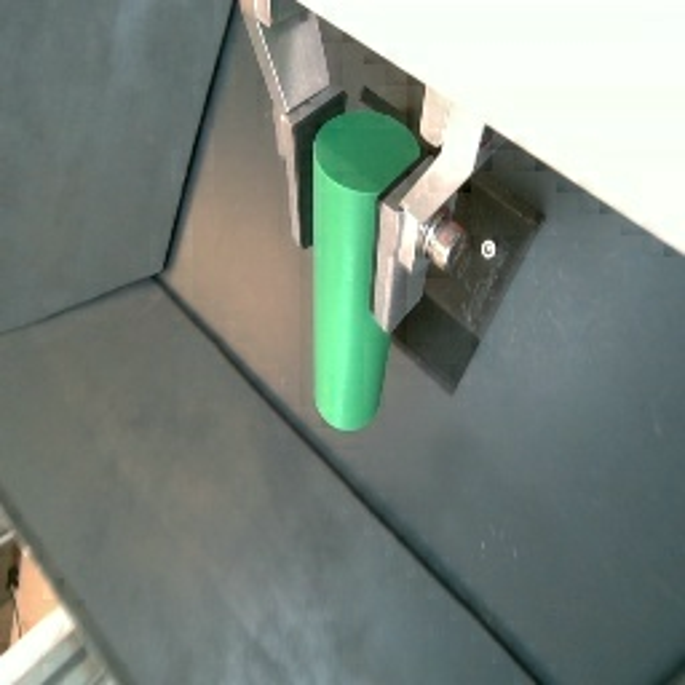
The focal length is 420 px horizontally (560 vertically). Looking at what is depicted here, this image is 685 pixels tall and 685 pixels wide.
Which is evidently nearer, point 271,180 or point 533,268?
point 533,268

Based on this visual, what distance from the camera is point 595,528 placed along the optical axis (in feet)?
0.981

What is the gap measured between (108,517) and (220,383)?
0.130 m

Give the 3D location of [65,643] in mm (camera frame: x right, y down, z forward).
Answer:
(-240, 202, 369)

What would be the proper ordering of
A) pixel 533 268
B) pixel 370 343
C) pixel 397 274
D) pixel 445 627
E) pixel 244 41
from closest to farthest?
pixel 397 274
pixel 370 343
pixel 533 268
pixel 445 627
pixel 244 41

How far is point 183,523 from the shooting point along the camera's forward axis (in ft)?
1.195

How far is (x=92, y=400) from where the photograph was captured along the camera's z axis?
40.3 centimetres

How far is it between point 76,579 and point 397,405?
29.4cm

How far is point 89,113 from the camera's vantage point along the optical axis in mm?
364

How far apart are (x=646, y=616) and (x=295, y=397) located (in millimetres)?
297

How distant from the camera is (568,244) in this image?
11.01 inches

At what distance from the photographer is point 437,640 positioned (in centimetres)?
33.4

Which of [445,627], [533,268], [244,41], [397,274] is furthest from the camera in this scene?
[244,41]

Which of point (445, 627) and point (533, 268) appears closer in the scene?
point (533, 268)

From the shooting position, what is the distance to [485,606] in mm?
345

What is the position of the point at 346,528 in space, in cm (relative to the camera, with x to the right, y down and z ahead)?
(1.0, 12.1, 36.2)

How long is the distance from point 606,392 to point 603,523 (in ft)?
0.240

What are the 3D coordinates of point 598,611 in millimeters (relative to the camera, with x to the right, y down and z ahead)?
(195, 150, 307)

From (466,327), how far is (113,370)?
336 millimetres

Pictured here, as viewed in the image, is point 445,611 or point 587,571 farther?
point 445,611

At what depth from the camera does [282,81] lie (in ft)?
0.408

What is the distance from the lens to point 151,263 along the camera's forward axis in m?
0.432

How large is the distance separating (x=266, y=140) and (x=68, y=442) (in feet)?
0.919
